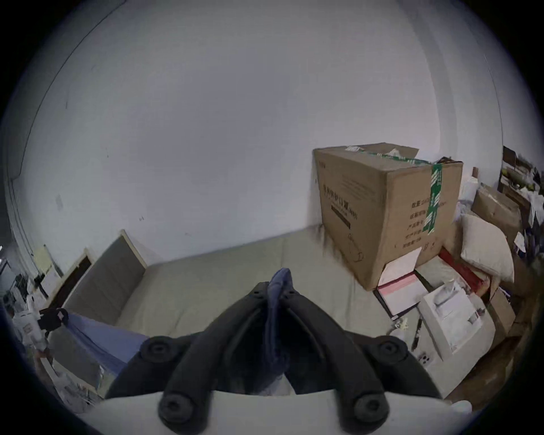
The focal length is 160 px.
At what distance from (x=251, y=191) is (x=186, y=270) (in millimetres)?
692

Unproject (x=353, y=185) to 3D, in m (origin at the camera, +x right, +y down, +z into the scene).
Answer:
(0.304, -0.121, 0.544)

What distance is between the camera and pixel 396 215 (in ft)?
1.301

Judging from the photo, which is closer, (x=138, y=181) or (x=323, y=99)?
(x=323, y=99)

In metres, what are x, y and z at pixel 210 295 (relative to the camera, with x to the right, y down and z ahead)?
(-0.322, 0.403, 0.739)

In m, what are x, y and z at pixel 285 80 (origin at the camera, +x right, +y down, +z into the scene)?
(0.073, -0.747, 0.664)

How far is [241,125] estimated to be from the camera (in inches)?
30.38

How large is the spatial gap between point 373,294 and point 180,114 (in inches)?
51.42

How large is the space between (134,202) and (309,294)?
1257 mm

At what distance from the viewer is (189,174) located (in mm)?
859

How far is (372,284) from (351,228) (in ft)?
0.849

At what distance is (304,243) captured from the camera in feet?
3.127

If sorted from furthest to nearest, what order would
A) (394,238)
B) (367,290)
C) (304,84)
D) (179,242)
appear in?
(179,242)
(304,84)
(367,290)
(394,238)

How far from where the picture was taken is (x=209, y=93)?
2.168 ft

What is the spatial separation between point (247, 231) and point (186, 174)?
537 millimetres

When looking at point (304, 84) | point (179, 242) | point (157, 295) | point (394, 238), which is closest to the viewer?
point (394, 238)

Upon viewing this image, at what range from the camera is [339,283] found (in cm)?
63.9

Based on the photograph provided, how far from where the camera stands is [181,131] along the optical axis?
736 mm

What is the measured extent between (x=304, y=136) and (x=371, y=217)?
1.982ft

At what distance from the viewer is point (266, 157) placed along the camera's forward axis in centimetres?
87.2

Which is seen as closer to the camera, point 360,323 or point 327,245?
point 360,323

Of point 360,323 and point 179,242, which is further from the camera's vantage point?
point 179,242

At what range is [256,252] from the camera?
98.8cm
